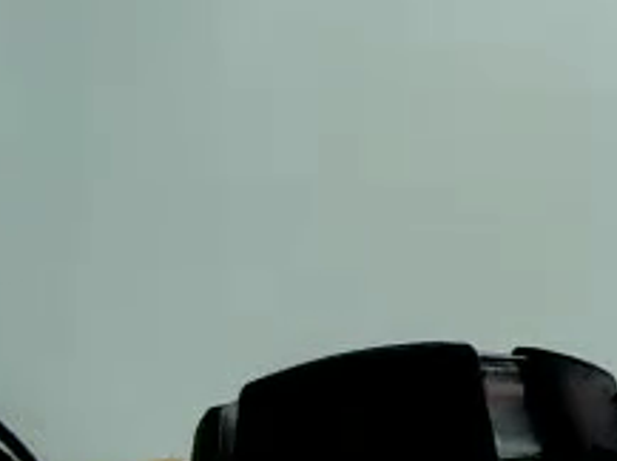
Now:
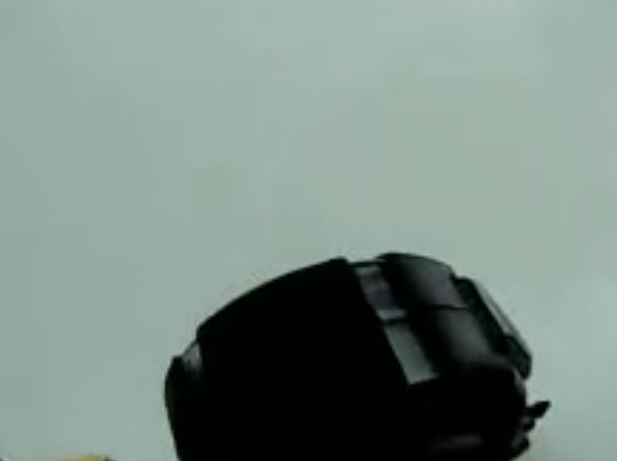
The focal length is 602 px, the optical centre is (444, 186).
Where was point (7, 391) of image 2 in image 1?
[60, 354]
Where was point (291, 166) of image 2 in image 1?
[451, 173]
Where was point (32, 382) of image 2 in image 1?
[90, 353]
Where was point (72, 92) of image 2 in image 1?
[226, 43]
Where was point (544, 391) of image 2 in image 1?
out of view
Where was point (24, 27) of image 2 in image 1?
out of view
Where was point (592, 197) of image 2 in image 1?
out of view
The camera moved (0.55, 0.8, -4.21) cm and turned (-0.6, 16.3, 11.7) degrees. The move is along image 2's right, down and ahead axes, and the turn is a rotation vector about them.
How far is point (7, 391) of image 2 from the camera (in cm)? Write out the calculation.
In image 1: (60, 354)
Lens distortion: too large to triangulate
Depth ≈ 16.3 cm
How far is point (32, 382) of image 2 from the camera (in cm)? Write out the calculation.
In image 1: (90, 353)
Lens distortion: too large to triangulate
Depth ≈ 16.9 cm
